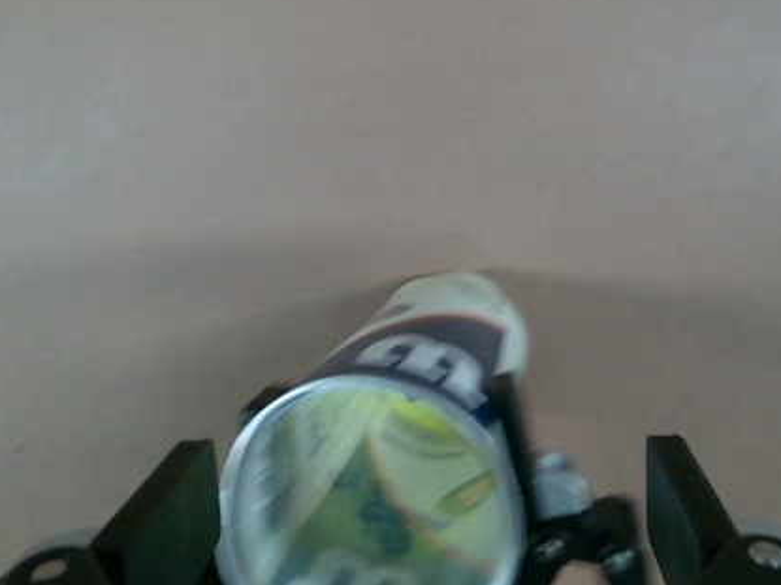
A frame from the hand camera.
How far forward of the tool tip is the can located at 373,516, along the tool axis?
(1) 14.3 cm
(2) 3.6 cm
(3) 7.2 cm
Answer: (2) 3.6 cm
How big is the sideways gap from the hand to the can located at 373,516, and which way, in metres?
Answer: Left 0.019 m.
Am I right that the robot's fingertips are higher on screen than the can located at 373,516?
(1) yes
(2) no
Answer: (1) yes
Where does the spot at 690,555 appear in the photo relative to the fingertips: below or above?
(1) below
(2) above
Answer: (1) below
